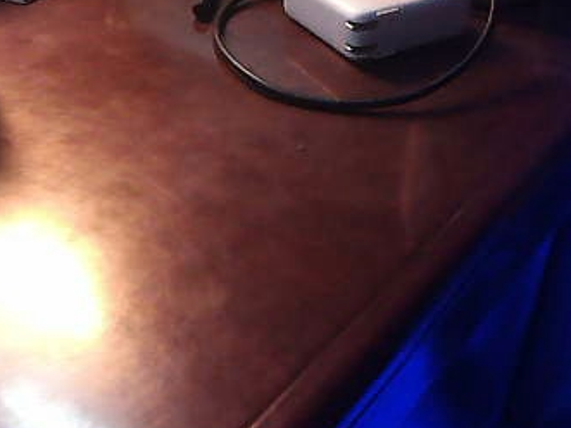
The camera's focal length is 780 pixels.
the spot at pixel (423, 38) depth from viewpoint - 42cm
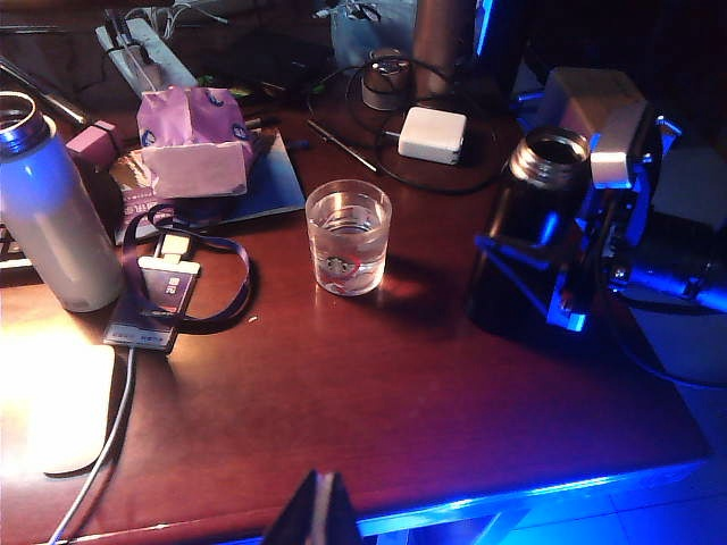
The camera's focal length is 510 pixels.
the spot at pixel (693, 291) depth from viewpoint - 37cm
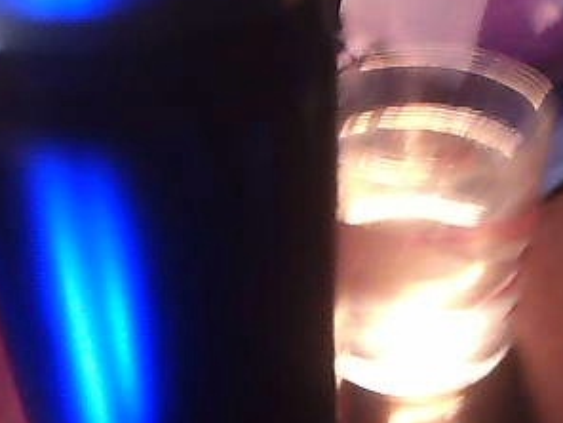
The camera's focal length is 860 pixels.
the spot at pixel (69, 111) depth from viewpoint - 11cm
